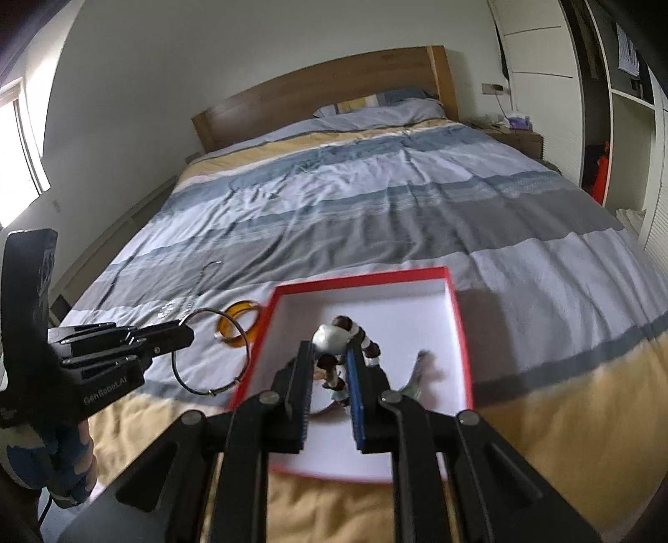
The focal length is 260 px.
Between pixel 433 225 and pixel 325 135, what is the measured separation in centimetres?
108.1

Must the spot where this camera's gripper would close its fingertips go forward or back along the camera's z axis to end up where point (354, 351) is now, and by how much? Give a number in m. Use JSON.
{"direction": "back", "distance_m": 0.021}

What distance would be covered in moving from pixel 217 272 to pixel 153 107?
2.156 metres

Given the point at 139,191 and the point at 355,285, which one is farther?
the point at 139,191

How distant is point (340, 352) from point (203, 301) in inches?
14.38

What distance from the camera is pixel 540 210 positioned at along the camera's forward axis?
322 millimetres

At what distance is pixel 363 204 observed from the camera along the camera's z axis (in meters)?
0.504

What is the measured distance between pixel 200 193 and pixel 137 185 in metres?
0.974

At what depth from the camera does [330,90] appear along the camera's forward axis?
1.320 m

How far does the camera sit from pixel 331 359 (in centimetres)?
11.4

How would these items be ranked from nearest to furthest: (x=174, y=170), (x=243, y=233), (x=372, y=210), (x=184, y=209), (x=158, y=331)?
1. (x=158, y=331)
2. (x=372, y=210)
3. (x=243, y=233)
4. (x=184, y=209)
5. (x=174, y=170)

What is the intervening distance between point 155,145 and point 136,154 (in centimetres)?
25.3

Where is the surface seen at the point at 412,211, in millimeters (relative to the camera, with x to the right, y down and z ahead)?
(146, -123, 428)

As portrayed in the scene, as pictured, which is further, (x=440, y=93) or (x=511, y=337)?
(x=440, y=93)

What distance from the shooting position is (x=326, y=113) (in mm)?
1368

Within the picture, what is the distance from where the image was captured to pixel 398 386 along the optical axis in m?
0.216

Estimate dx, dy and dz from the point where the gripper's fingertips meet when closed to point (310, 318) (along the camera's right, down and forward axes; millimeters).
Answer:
(-25, 9, 182)

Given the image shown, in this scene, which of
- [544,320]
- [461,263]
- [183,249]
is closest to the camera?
[544,320]

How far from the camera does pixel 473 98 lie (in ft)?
4.007

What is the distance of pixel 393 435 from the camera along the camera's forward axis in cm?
6.2

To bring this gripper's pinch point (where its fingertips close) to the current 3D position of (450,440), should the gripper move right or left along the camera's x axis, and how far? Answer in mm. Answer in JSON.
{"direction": "right", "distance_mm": 34}

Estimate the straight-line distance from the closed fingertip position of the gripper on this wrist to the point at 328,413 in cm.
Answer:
12.3

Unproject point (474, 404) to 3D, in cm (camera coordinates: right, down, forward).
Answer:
(12.5, 10.7, 17.8)

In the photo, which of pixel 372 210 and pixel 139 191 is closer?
pixel 372 210

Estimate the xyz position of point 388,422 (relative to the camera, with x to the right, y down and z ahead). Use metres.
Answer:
(0.017, 0.042, 0.067)

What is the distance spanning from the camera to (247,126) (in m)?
1.525

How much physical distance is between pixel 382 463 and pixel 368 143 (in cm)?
107.6
